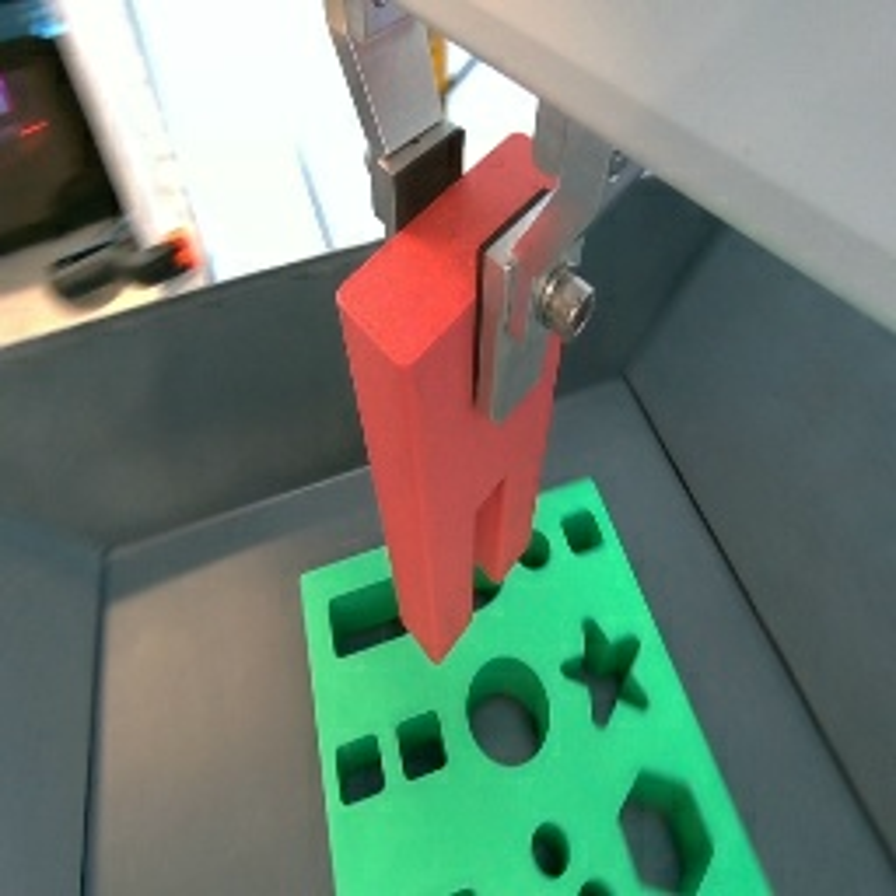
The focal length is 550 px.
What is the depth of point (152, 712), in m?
0.396
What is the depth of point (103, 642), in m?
0.422
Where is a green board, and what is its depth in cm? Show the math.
Pixel: (558, 747)
Endpoints: (326, 803), (681, 683)
Size in the image = sqrt((681 - 326)^2 + (803 - 683)^2) = 375 px
True size: about 23.0 cm
Distance = focal length * true size / size in the image = 550 * 23.0 / 375 = 33.7 cm
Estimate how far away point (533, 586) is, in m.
0.387
